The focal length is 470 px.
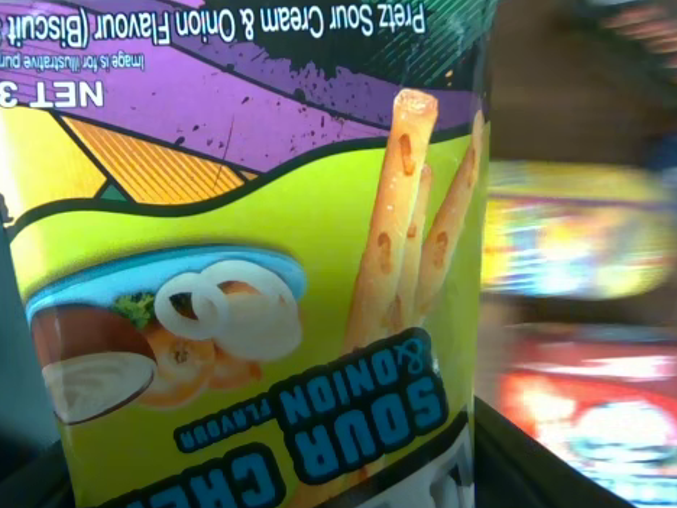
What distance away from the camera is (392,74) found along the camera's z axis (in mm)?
63

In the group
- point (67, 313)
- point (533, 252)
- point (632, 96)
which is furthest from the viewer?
point (632, 96)

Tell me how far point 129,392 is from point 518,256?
0.17 m

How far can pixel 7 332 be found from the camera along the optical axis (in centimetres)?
25.7

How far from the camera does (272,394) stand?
6.1cm

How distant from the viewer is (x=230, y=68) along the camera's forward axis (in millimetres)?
59

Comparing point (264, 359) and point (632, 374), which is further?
point (632, 374)

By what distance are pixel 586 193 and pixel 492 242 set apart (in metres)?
0.04

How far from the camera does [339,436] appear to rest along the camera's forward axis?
62mm

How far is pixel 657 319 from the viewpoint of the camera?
0.25m

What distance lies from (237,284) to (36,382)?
0.878ft

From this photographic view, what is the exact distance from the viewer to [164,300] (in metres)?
0.06

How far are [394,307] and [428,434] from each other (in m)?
0.02

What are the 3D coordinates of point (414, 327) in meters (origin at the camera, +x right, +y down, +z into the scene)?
(0.010, 0.010, 0.065)

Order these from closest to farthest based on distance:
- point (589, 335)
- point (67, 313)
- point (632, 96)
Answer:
1. point (67, 313)
2. point (589, 335)
3. point (632, 96)

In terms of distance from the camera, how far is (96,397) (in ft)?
0.19

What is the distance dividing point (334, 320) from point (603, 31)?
0.755ft

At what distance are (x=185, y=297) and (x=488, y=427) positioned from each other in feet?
0.17

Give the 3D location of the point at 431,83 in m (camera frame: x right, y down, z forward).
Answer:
(0.012, -0.023, 0.064)

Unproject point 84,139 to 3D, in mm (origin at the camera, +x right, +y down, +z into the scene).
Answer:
(-32, -14, 55)

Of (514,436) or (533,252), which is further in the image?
(533,252)

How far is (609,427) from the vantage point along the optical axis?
0.20 meters

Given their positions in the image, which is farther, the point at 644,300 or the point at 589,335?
the point at 644,300
